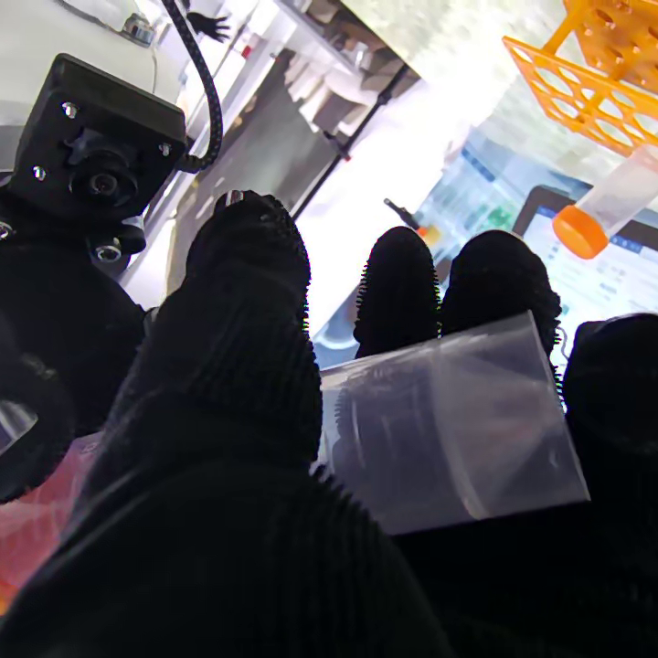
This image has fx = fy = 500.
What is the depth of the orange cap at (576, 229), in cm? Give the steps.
Real size: about 3.4 cm
Edge pixels: (559, 212), (600, 252)
Size in pixels = sqrt((600 - 559)^2 + (252 - 212)^2) = 57 px
Depth = focal length * real size / size in pixels = 500 * 3.4 / 57 = 29.8 cm
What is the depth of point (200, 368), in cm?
7.2
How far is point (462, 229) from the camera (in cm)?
101.2
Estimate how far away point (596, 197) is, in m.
0.30
